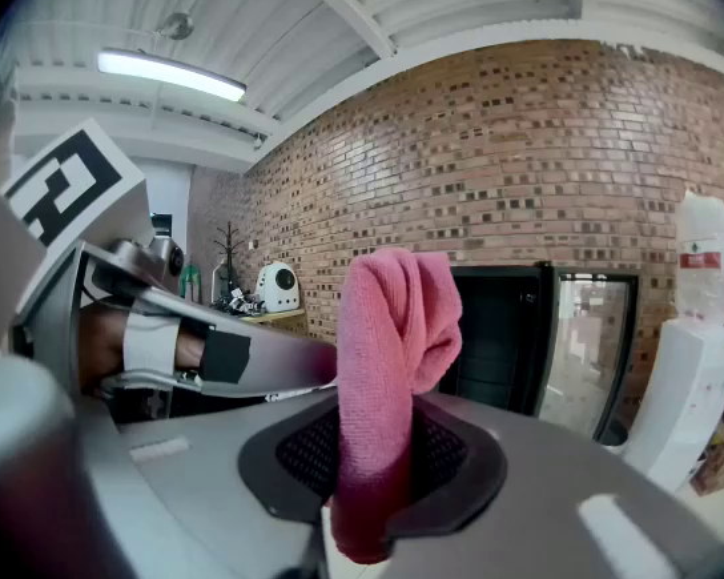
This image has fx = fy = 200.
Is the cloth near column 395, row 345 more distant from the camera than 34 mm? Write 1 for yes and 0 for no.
1
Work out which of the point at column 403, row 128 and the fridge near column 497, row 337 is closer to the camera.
the fridge near column 497, row 337
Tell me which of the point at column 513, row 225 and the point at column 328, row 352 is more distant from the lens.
the point at column 513, row 225
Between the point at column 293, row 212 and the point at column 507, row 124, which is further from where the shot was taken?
the point at column 293, row 212
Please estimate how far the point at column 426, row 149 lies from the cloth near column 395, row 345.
1207 mm
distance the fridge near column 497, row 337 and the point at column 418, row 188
861 mm
